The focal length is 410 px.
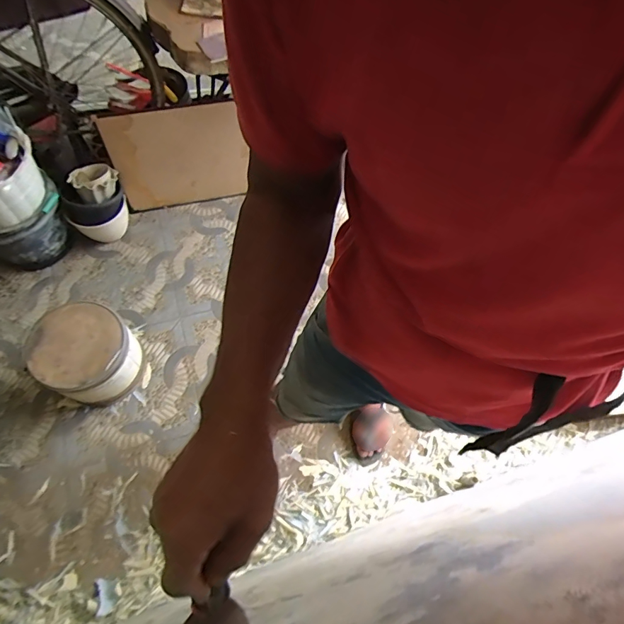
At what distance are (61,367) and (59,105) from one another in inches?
31.46

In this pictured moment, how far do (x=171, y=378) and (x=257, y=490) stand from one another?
1.118 meters

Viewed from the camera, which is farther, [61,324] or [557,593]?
[61,324]

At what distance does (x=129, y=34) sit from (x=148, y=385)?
3.382 ft

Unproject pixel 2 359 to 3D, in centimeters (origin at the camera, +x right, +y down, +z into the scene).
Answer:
(-99.2, 15.3, 132.2)

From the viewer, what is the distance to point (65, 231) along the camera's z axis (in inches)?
56.16

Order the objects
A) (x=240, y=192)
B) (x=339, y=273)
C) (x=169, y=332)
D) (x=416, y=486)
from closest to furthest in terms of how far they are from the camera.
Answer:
(x=339, y=273)
(x=416, y=486)
(x=169, y=332)
(x=240, y=192)

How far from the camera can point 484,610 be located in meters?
0.288

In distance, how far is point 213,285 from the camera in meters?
1.450

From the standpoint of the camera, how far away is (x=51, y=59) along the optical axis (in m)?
1.209

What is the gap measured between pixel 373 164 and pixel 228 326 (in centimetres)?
18.4

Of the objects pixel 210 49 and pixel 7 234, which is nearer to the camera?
pixel 210 49

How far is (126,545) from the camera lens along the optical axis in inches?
44.25

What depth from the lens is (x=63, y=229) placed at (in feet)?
4.631

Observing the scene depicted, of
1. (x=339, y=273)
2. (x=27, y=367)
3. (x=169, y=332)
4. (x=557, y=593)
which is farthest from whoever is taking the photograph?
(x=169, y=332)

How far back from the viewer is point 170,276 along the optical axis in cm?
146.9

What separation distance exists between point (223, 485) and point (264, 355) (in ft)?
0.345

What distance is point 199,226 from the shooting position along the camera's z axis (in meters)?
1.555

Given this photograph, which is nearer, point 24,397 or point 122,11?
point 122,11

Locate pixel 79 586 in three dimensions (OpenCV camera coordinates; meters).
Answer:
(-0.603, 0.711, 1.070)

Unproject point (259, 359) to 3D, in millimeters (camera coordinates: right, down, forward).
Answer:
(-43, 39, 338)

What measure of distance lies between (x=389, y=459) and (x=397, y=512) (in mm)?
148

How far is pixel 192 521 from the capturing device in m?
0.257
